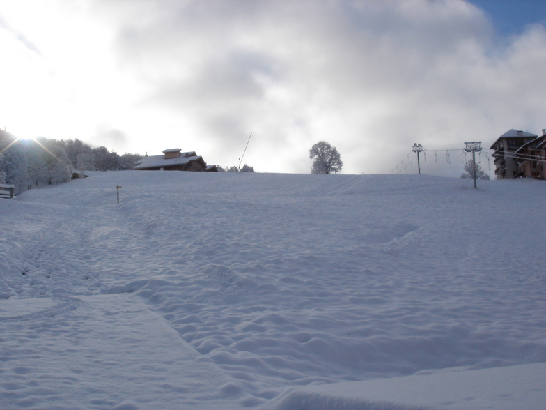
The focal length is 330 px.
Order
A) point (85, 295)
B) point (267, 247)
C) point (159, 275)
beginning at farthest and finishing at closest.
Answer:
point (267, 247)
point (159, 275)
point (85, 295)

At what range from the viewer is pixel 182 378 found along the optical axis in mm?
4770

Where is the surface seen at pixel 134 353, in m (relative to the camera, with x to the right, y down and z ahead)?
(-2.34, 2.49, 5.57)

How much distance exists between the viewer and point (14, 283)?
947 centimetres

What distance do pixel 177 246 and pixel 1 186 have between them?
58.2ft

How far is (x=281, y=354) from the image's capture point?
6.09 meters

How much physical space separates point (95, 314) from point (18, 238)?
9485mm

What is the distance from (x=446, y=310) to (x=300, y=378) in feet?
16.9

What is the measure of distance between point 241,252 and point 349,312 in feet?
19.3

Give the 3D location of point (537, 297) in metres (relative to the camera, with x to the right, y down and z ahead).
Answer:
(7.95, 2.77, 9.94)

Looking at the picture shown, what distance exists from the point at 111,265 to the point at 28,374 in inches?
290

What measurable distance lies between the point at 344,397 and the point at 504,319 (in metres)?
6.62

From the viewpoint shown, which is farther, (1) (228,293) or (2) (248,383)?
(1) (228,293)

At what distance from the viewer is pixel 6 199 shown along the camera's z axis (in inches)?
815

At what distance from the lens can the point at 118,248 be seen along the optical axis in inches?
546

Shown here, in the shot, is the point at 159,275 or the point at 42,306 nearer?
the point at 42,306

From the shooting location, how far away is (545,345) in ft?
22.0

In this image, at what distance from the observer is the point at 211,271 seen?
11047mm

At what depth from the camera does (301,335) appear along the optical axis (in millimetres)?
6859

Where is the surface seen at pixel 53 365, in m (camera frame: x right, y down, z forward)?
(-3.31, 2.42, 4.99)

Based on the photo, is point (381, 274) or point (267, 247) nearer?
point (381, 274)

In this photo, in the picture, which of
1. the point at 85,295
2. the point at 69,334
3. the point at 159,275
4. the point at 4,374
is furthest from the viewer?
the point at 159,275

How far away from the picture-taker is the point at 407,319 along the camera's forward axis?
789 cm
